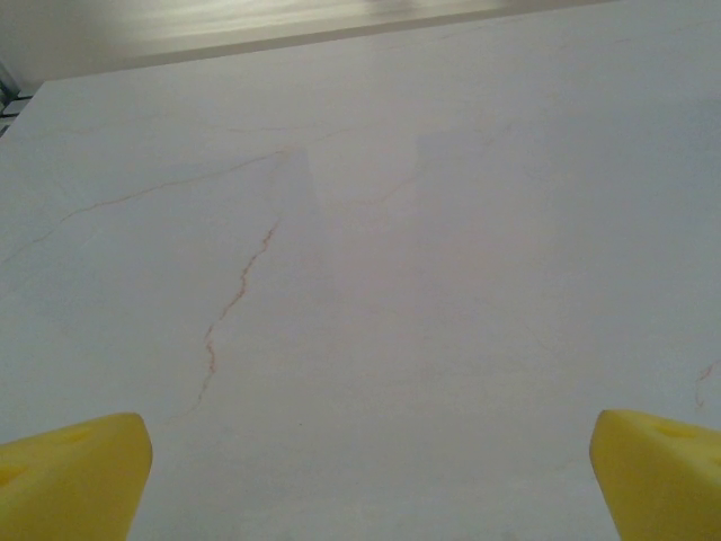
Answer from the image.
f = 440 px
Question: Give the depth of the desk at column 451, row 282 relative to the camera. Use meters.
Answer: Roughly 0.197 m.

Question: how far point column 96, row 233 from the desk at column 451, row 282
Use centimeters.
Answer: Roughly 19.3 cm.

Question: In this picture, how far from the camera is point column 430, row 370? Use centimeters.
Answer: Roughly 17.1 cm.

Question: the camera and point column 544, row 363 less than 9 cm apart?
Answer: No.

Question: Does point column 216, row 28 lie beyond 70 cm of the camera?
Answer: No.

